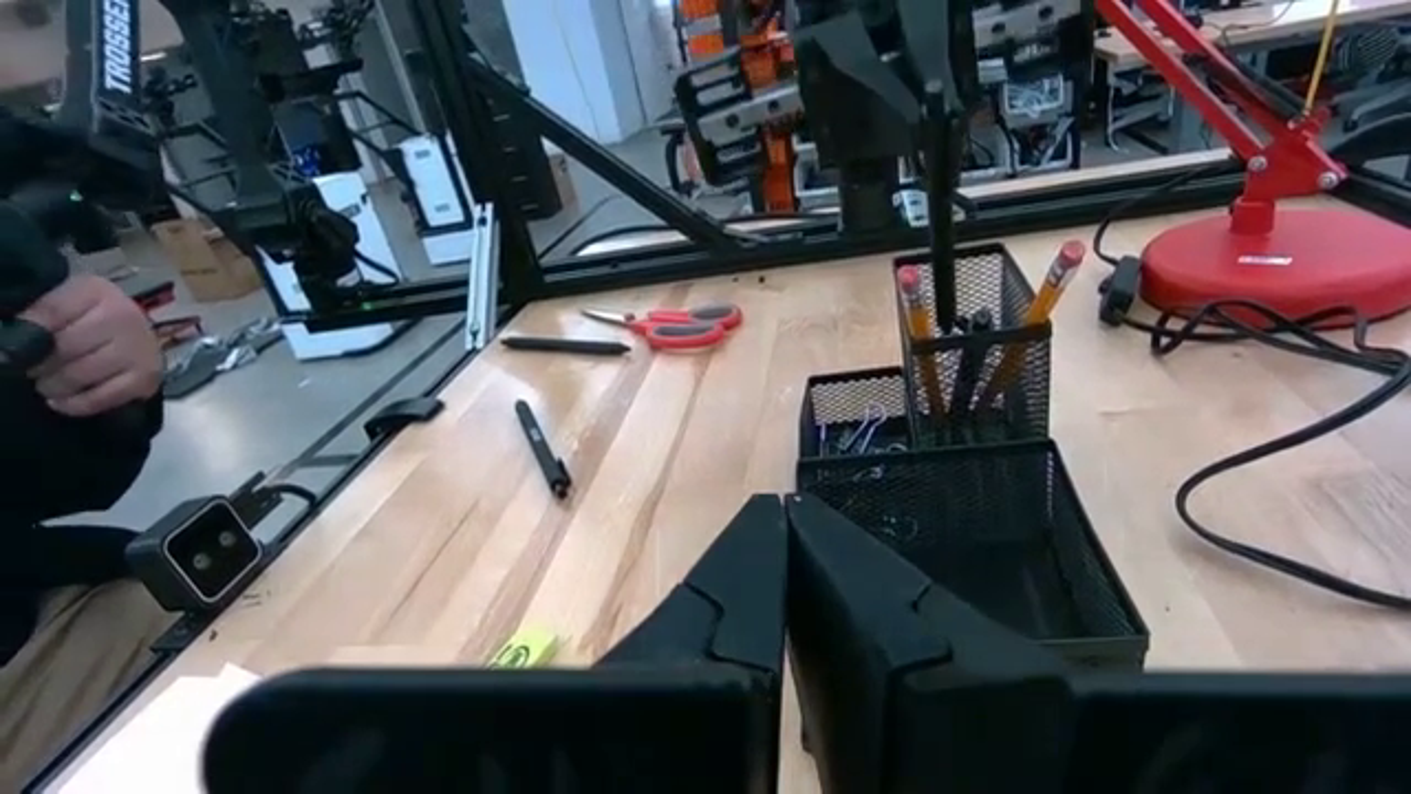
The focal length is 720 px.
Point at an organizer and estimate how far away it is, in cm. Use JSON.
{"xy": [977, 371], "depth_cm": 29.0}
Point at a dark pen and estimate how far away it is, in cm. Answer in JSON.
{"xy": [552, 464], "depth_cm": 44.1}
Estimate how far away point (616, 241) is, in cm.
82.9
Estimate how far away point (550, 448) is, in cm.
46.0
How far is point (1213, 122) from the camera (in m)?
0.47
